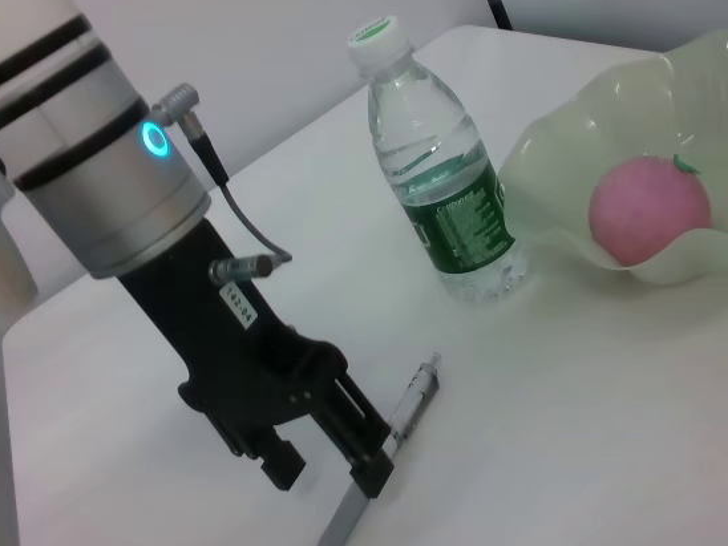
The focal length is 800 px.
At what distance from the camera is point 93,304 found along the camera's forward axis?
775 millimetres

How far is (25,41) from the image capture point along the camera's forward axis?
0.950 ft

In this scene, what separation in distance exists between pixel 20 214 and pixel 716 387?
0.676m

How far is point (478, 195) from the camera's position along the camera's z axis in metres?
0.459

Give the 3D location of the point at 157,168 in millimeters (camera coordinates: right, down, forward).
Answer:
(-81, -41, 324)

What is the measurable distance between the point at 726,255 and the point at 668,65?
188mm

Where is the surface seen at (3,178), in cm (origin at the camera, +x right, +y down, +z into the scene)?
(-13.1, -3.4, 30.2)

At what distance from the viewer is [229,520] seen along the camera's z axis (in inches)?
17.99

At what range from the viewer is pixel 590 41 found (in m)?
0.765

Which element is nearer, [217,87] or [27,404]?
[27,404]

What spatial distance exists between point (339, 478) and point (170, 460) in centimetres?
14.2

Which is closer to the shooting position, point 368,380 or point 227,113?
point 368,380

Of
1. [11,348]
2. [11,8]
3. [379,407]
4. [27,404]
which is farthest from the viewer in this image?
[11,348]

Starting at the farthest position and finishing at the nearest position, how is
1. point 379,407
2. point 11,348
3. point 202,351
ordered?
point 11,348
point 379,407
point 202,351

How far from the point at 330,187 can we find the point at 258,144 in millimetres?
186

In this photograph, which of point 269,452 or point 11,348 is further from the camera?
point 11,348

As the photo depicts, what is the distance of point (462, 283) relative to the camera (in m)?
0.493

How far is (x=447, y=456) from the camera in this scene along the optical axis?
417 mm

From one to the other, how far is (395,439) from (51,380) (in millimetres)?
381

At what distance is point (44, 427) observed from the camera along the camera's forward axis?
63.8 centimetres

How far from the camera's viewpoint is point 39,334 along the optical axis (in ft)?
2.562

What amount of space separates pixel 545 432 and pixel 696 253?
0.115 m

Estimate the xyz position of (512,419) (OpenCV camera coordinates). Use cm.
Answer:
(7.7, 7.6, 41.5)
